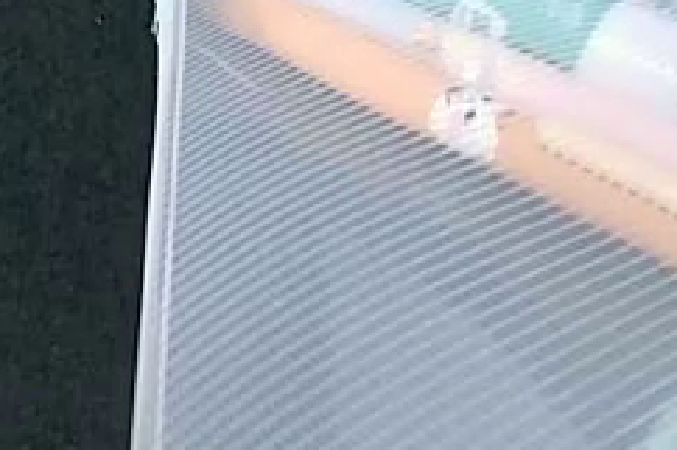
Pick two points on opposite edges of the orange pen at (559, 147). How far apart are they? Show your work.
Physical size ≈ 1.3 cm
Endpoints: (537, 191), (572, 124)
Apparent size = √((572 − 537)² + (191 − 124)²) = 76 px
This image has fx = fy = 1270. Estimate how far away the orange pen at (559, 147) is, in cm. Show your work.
Distance = focal length × physical size / apparent size = 1270 × 1.3 / 76 = 21.7 cm
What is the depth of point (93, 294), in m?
0.266
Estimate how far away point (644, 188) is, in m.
0.216
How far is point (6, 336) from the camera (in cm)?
26.6
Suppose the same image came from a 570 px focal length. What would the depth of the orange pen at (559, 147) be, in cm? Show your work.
Distance = focal length × physical size / apparent size = 570 × 1.3 / 76 = 9.8 cm
